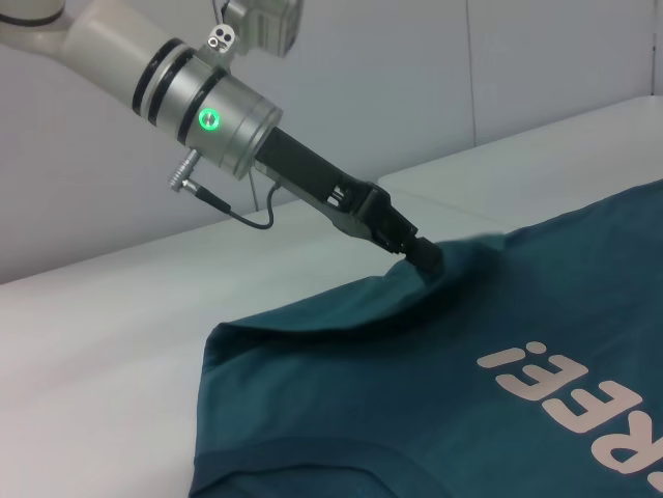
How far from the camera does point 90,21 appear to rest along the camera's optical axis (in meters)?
0.391

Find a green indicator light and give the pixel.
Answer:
(209, 116)

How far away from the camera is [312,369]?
0.464m

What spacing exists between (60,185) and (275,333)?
421 mm

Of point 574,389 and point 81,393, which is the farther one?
point 81,393

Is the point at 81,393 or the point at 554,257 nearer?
the point at 81,393

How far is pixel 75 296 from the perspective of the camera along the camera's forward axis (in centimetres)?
68.5

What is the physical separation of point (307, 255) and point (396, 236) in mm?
233

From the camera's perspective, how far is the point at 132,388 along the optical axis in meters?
0.487

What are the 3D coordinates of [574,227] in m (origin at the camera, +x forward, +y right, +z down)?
(0.644, 0.241, -0.025)

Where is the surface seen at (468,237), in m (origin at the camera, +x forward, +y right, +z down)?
(0.671, 0.140, -0.016)

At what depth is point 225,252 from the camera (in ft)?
2.441

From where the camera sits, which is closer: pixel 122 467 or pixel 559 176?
pixel 122 467

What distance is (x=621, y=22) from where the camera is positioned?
109.2 centimetres

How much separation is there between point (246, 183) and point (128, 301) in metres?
0.295

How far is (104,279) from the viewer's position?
721 mm

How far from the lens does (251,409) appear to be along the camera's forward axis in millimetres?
429

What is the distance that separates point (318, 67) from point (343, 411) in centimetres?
59.7
